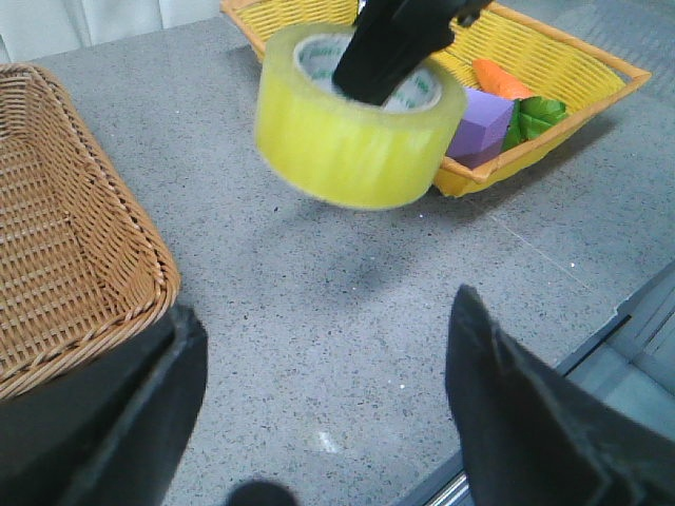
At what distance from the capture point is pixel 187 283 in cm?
39.5

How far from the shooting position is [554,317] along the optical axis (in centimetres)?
38.8

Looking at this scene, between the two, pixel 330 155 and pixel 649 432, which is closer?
pixel 649 432

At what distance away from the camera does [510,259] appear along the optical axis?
428mm

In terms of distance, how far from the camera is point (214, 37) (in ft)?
2.275

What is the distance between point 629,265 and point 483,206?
0.126 metres

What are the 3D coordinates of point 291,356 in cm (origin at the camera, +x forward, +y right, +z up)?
(35.4, -3.2, -8.7)

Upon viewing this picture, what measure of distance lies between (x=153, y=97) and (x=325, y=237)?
0.288 m

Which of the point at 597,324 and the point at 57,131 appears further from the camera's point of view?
the point at 57,131

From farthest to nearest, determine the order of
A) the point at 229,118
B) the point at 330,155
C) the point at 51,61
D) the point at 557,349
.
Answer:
the point at 51,61 → the point at 229,118 → the point at 557,349 → the point at 330,155

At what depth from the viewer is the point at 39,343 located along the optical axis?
338mm

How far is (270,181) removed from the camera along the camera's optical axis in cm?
48.6

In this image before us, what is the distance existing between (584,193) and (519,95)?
4.59 inches

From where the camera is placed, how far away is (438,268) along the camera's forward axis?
1.372ft

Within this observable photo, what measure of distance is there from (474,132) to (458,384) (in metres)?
0.355

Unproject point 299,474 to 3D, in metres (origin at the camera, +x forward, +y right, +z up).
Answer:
(0.300, -0.023, -0.141)

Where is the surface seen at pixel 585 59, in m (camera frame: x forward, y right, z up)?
(0.560, 0.266, 0.183)

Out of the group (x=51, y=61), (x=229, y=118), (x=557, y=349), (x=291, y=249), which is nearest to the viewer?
(x=557, y=349)

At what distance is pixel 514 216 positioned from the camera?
46.6cm

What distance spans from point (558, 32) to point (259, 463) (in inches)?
21.12

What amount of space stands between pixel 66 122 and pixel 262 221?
17.4 centimetres

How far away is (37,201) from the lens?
0.432 metres

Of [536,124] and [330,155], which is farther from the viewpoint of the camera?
[536,124]
